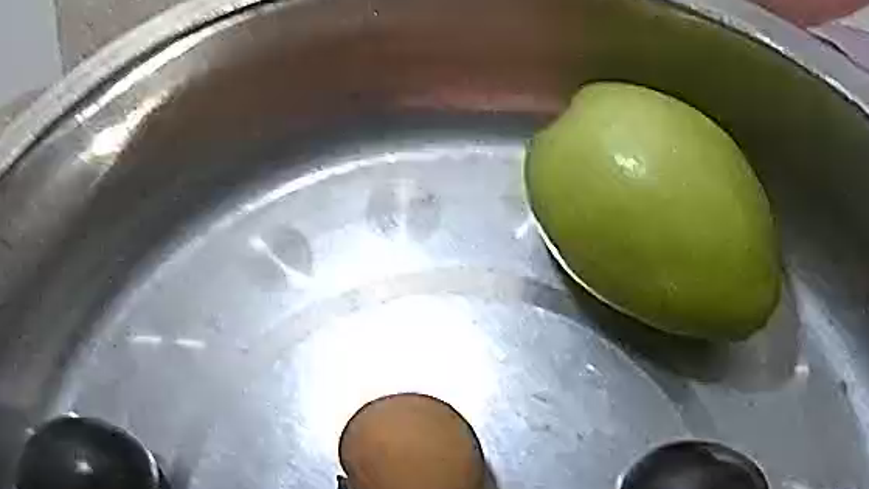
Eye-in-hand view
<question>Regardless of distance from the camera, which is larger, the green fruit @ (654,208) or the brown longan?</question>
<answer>green fruit</answer>
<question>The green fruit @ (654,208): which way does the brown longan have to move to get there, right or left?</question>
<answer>right</answer>
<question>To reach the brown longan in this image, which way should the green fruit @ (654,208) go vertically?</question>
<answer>down</answer>
